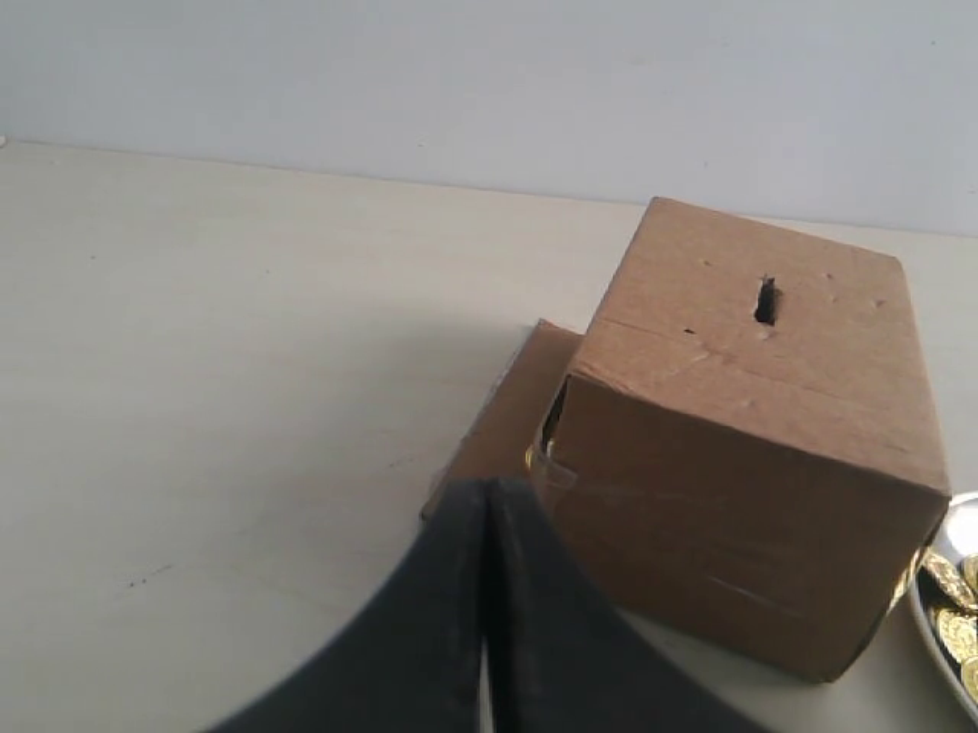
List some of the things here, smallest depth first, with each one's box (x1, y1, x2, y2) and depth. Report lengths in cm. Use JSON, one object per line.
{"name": "brown cardboard box", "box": [533, 200, 949, 681], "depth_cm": 26.7}
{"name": "gold coin", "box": [934, 606, 978, 664], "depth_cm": 32.2}
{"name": "gold coin", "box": [923, 550, 978, 614], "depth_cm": 34.3}
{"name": "gold coin", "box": [961, 554, 978, 593], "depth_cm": 35.6}
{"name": "round metal bowl", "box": [908, 492, 978, 725], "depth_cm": 37.3}
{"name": "brown cardboard box", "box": [422, 321, 581, 519], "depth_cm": 40.0}

